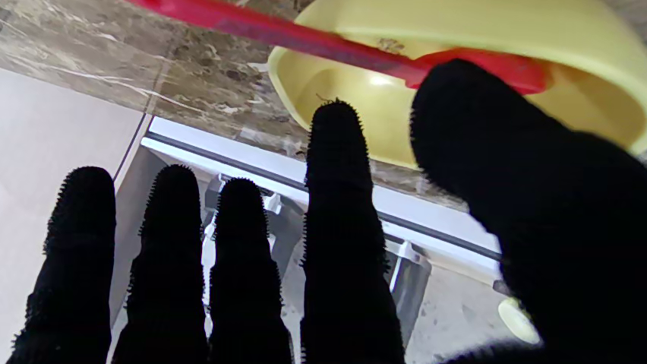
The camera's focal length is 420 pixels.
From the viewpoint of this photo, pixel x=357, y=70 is 148 millimetres away.
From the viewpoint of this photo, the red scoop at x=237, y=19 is 80 millimetres away.
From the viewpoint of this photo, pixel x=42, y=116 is 448 millimetres away.
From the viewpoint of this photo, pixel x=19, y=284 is 432 millimetres away.
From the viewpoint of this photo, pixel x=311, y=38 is 92 millimetres away.
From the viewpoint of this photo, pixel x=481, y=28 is 84 millimetres away.
